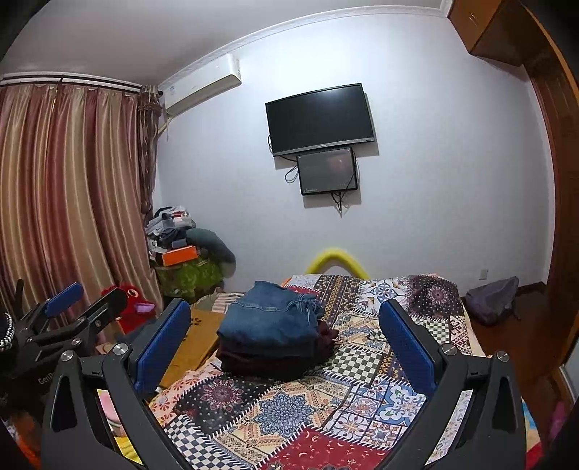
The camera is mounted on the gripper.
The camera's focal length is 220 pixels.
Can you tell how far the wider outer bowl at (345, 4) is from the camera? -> No wider outer bowl in view.
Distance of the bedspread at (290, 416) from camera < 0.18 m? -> No.
